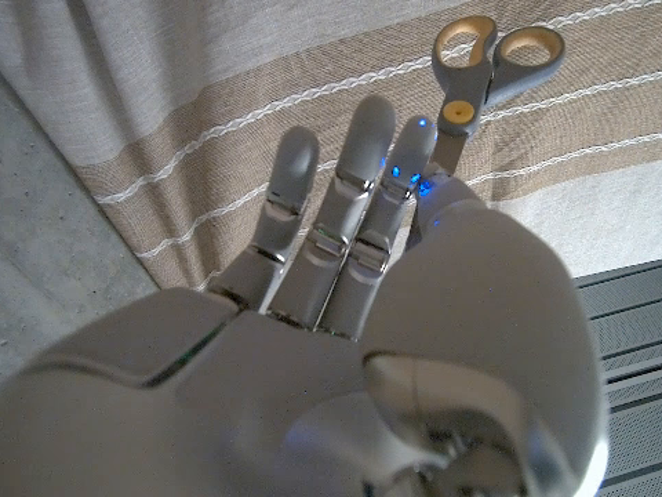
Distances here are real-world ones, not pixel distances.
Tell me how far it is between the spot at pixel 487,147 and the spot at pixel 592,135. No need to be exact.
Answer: 21 cm.
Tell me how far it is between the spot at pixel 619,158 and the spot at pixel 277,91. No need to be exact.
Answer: 67 cm.
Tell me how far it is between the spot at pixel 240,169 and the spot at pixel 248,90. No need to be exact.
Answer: 12 cm.
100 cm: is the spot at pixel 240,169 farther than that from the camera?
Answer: No.
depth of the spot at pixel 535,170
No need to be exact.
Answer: 55 cm.
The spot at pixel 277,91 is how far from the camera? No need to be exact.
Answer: 49 cm.
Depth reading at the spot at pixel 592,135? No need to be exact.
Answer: 52 cm.
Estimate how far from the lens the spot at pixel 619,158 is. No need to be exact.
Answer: 55 cm.
